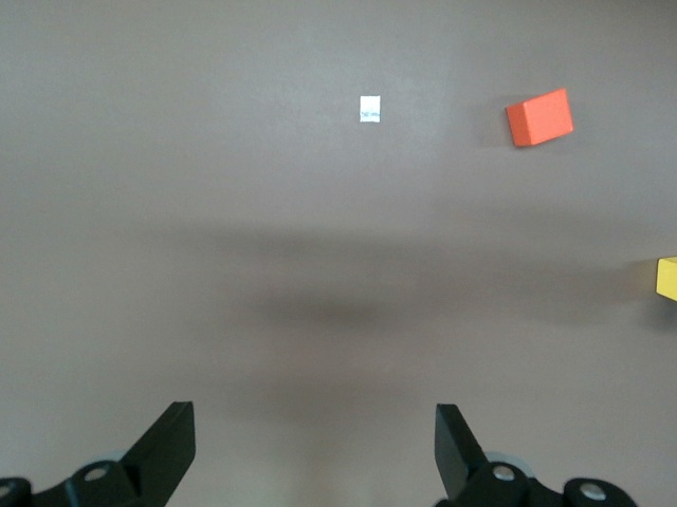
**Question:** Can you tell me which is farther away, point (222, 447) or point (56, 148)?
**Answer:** Point (222, 447).

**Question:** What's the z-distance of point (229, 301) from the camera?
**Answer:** Approx. 55.0 centimeters.

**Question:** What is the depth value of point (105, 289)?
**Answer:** Approx. 54.3 centimeters.

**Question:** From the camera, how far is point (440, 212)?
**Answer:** Approx. 52.6 centimeters.

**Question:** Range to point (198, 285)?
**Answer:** Approx. 54.4 centimeters.

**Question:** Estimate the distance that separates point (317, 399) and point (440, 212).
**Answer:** Approx. 31.3 centimeters.

